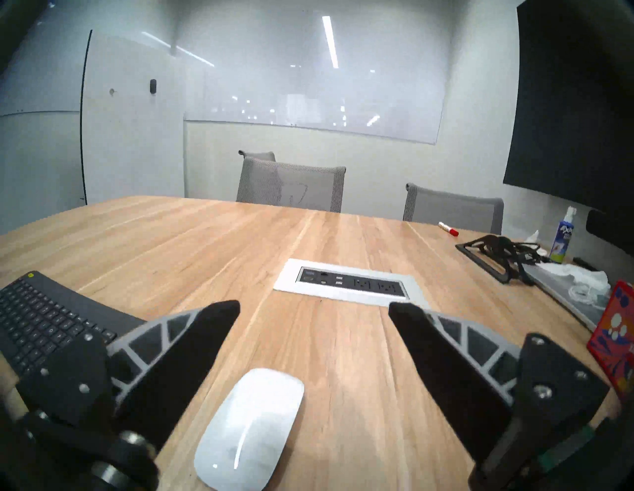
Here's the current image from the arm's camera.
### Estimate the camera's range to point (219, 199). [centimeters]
288 cm

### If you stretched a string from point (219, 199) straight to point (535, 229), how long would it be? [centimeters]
294 cm

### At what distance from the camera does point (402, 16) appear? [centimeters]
201 cm

